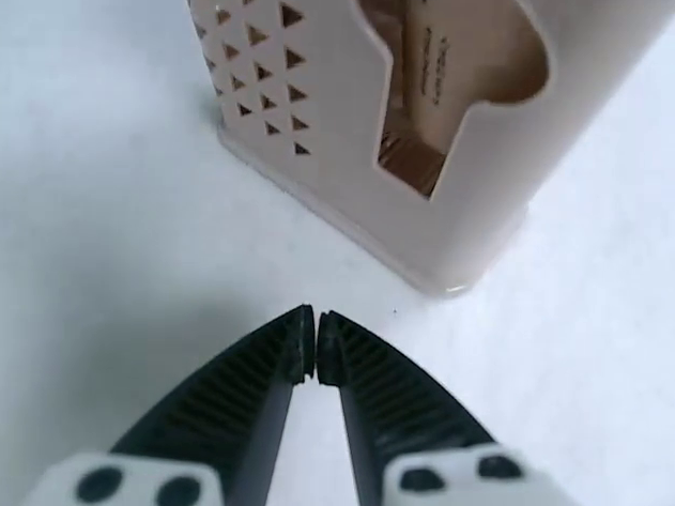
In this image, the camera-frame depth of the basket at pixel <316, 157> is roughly 190 mm.
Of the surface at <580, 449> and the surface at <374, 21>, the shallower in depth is the surface at <374, 21>.
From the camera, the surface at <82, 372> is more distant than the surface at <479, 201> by 48 mm.
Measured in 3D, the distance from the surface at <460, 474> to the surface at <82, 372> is 166 mm.
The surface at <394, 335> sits 200 mm from the camera.
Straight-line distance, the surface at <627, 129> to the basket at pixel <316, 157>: 172 mm.
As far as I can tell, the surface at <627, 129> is 249 mm from the camera.
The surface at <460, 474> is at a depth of 74 mm.
